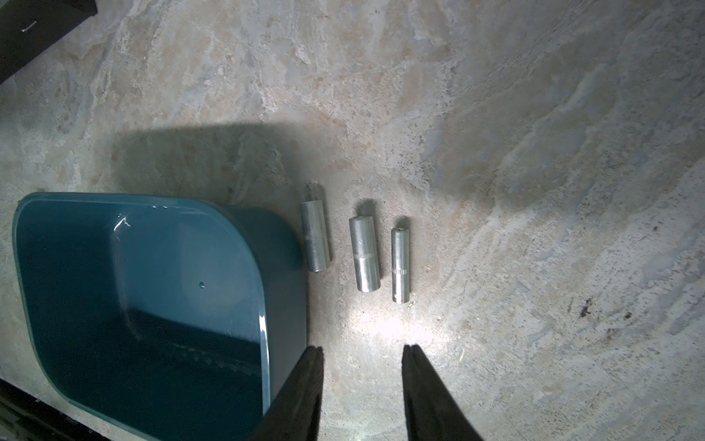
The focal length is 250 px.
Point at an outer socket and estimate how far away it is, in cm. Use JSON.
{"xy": [365, 258], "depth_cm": 16.3}
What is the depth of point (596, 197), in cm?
13.4
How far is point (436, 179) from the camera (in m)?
0.16
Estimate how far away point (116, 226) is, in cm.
24.4
